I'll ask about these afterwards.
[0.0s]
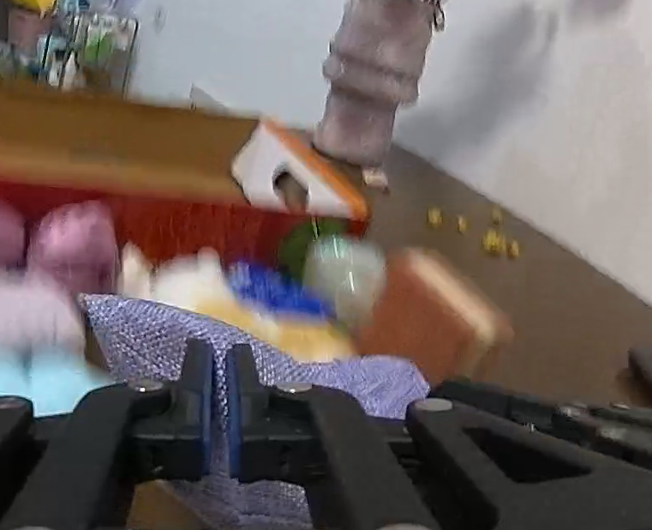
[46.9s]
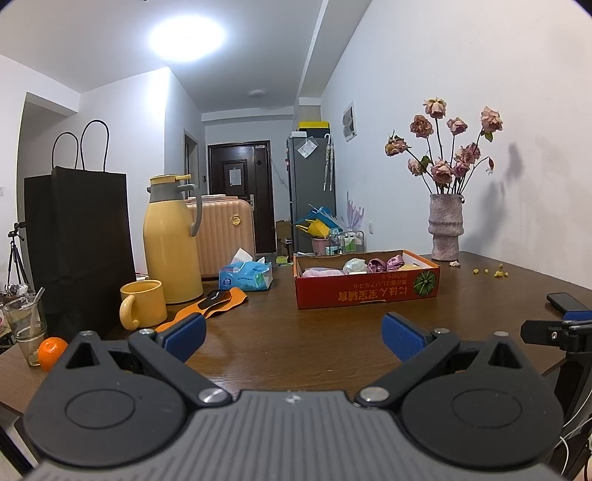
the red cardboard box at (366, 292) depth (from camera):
556 millimetres
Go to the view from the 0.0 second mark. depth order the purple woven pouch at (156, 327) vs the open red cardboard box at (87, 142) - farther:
the open red cardboard box
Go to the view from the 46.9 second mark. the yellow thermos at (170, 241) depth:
592 millimetres
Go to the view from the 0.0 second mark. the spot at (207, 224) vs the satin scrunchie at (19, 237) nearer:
the satin scrunchie at (19, 237)
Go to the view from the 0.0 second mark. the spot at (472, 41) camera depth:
951 millimetres
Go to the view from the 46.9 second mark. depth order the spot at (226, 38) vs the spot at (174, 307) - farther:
the spot at (226, 38)
